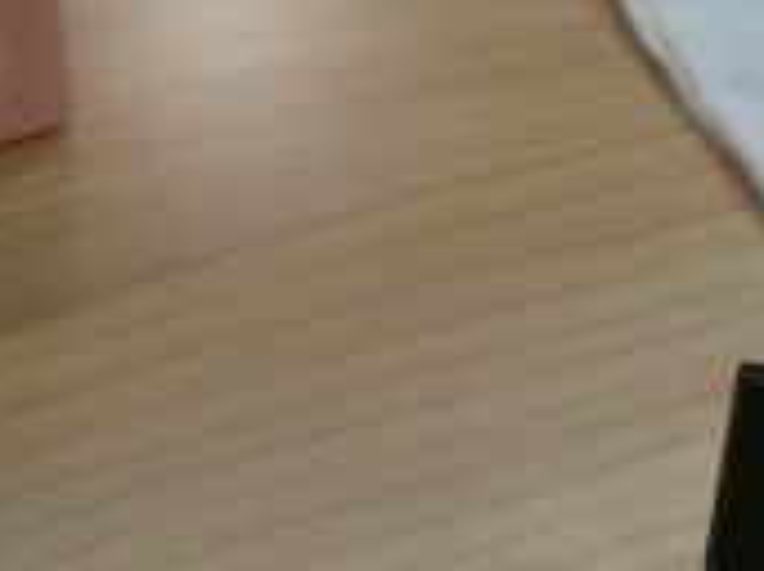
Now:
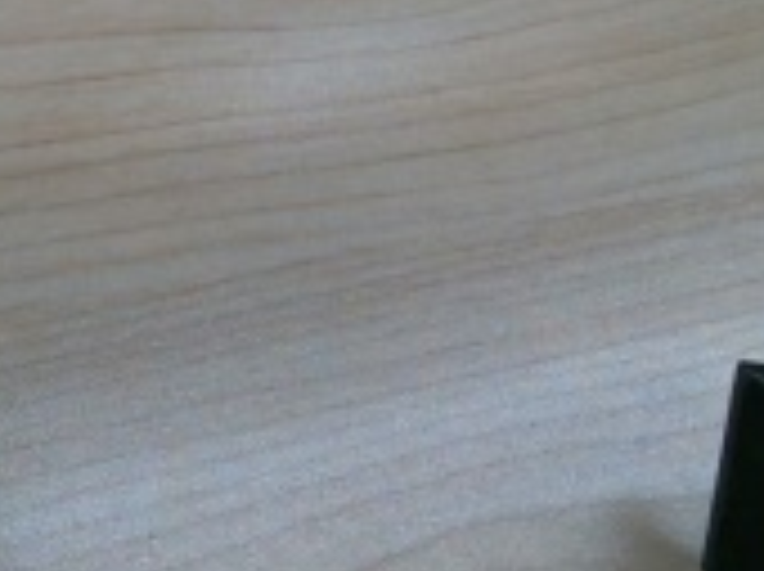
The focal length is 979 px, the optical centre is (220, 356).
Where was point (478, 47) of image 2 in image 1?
out of view
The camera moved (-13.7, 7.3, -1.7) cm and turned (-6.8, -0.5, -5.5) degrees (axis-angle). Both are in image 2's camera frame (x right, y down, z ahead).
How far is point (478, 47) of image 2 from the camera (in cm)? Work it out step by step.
Match in image 1: out of view, so can't triangulate
Depth ≈ 13.8 cm
